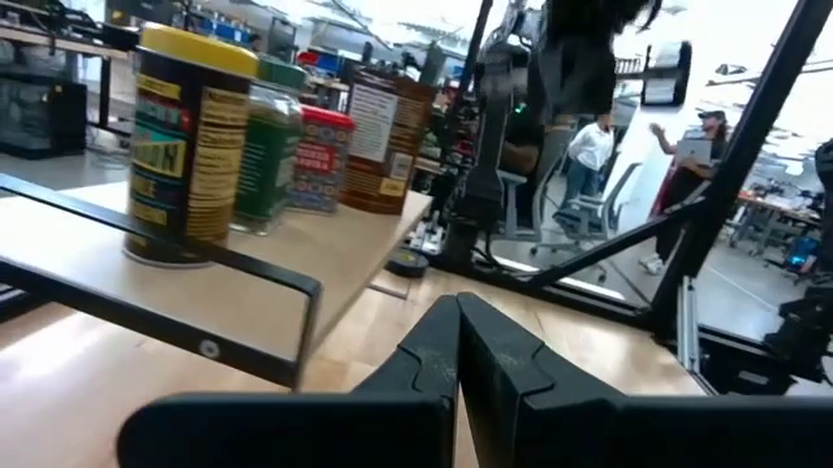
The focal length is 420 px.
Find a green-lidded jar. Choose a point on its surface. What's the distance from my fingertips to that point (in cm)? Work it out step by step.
Where the fingertips would meet: pixel (458, 311), depth ≈ 11.0 cm
Green-lidded jar: pixel (276, 121), depth ≈ 25.6 cm
Ahead = object depth - fingertip depth = 25.6 - 11.0 = 14.6 cm
Right of the fingertips ≈ -9.7 cm
Down from the fingertips ≈ -9.0 cm
Distance = √(ahead² + right² + down²) = √(14.6² + (-9.7)² + (-9.0)²) = 19.7 cm
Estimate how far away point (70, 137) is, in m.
3.30
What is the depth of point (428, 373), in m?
0.06
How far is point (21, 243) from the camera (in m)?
0.19
